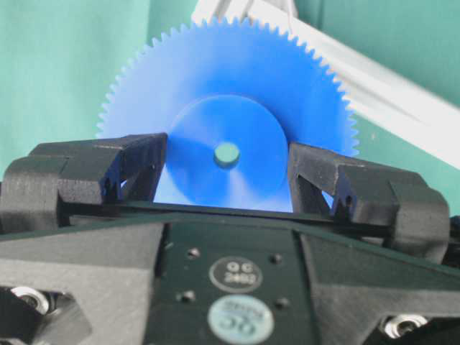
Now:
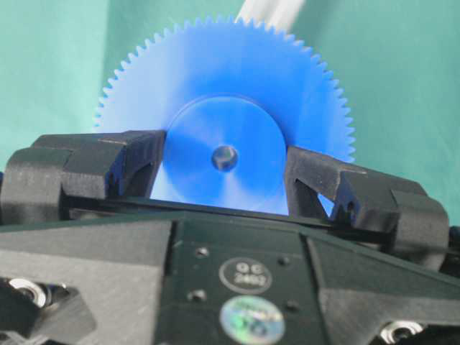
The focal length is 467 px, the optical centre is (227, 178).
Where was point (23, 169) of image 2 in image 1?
moved
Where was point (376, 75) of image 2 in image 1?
out of view
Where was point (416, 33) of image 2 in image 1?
out of view
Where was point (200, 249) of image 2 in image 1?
moved
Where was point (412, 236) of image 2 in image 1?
moved
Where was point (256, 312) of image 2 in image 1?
moved
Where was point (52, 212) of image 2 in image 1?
moved
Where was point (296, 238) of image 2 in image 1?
on the gripper
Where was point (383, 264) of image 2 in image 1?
on the gripper
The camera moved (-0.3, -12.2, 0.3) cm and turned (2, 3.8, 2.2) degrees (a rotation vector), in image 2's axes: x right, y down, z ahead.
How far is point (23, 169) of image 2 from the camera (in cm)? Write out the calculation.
In image 1: it moved, so can't triangulate
Depth by eye ≈ 11.4 cm
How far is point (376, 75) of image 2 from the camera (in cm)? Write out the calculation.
In image 1: out of view, so can't triangulate
Depth by eye ≈ 28.0 cm
